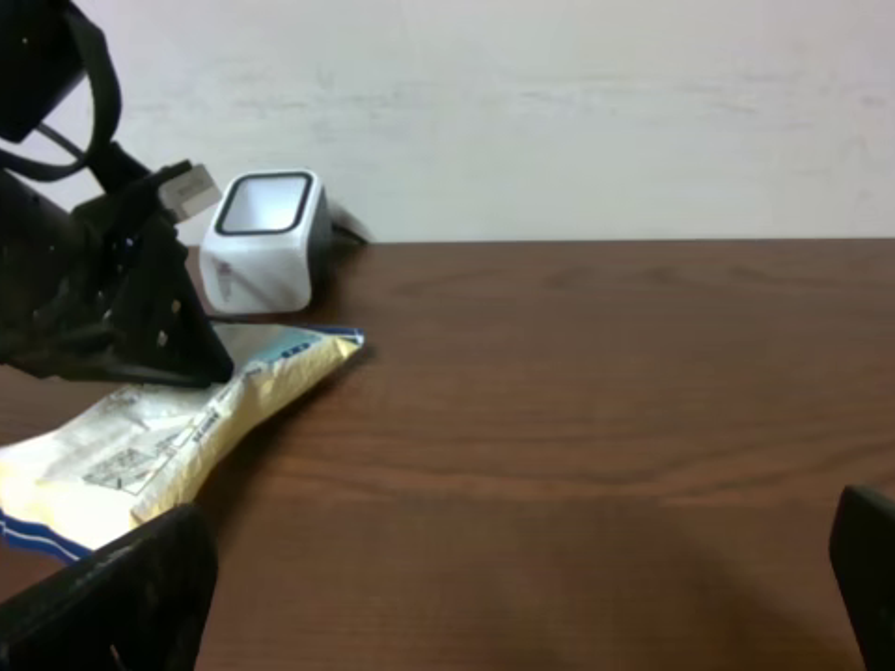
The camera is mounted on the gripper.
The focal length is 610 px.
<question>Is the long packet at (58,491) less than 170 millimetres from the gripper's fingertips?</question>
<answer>Nope.</answer>
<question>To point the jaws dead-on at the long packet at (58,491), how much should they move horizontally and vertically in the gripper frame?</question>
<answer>Left by 222 millimetres / down by 121 millimetres.</answer>
